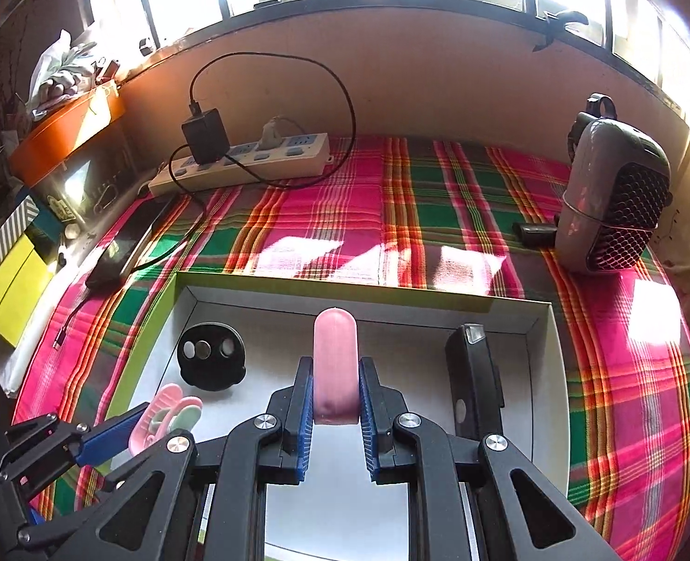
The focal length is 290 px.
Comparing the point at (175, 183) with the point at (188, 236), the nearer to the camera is the point at (188, 236).
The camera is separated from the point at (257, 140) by 39.5 cm.
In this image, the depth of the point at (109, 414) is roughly 10.9 cm.
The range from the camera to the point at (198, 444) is 6.6 cm.
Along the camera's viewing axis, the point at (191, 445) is 6.1 cm out.
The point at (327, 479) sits 11.9 cm from the camera.
